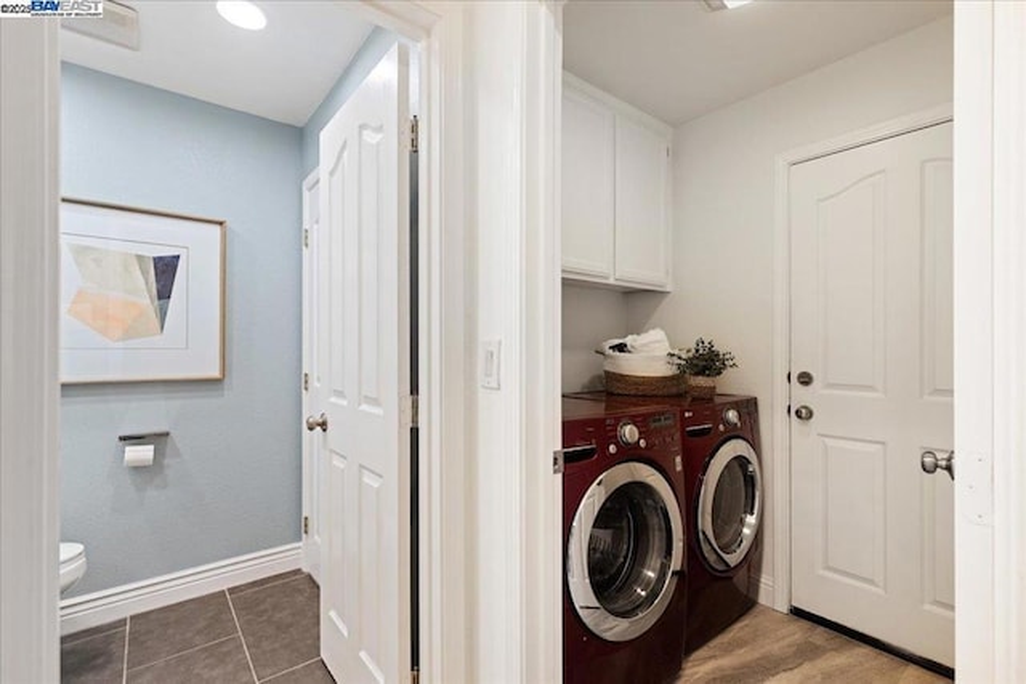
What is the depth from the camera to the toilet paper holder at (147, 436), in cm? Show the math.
Opposite edges: (117, 439), (170, 434)
True size parallel to the image plane ≈ 25.0 cm
Size in pixels = √((170 − 117)² + (439 − 434)²) = 53 px
Focal length ≈ 460 px
Distance = focal length × true size ÷ size in pixels = 460 × 25.0 ÷ 53 = 217.0 cm
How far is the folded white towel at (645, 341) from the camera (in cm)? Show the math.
Opposite edges: (628, 348), (668, 338)
True size parallel to the image plane ≈ 19.1 cm
Size in pixels = √((668 − 628)² + (348 − 338)²) = 41 px
Distance = focal length × true size ÷ size in pixels = 460 × 19.1 ÷ 41 = 214.3 cm
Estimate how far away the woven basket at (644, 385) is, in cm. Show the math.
Opposite edges: (603, 383), (685, 387)
True size parallel to the image plane ≈ 37.0 cm
Size in pixels = √((685 − 603)² + (387 − 383)²) = 82 px
Distance = focal length × true size ÷ size in pixels = 460 × 37.0 ÷ 82 = 207.6 cm
